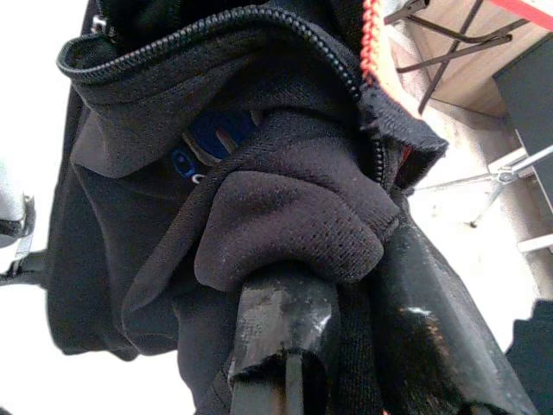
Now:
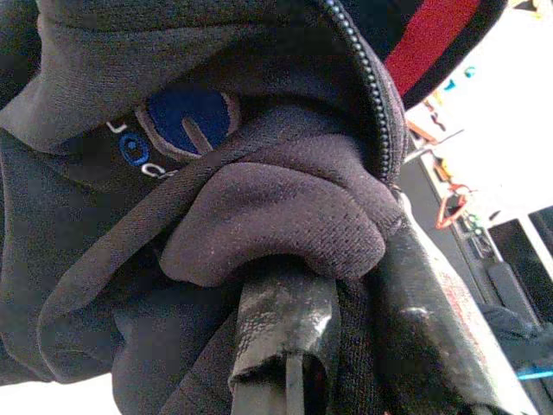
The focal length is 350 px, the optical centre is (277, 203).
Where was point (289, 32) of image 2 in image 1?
moved
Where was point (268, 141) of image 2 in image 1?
moved
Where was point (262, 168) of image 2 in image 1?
moved
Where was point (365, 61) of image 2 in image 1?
moved
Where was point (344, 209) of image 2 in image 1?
moved
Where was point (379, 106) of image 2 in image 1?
moved
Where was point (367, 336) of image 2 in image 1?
on the gripper
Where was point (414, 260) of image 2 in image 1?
on the gripper
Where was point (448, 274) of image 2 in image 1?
on the gripper
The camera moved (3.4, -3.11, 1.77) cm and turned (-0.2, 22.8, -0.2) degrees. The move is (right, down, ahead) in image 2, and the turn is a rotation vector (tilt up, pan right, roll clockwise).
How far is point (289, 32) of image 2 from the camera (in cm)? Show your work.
In image 1: it moved, so can't triangulate
Depth ~ 6.3 cm
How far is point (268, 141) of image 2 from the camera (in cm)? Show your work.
In image 1: it moved, so can't triangulate
Depth ~ 6.7 cm
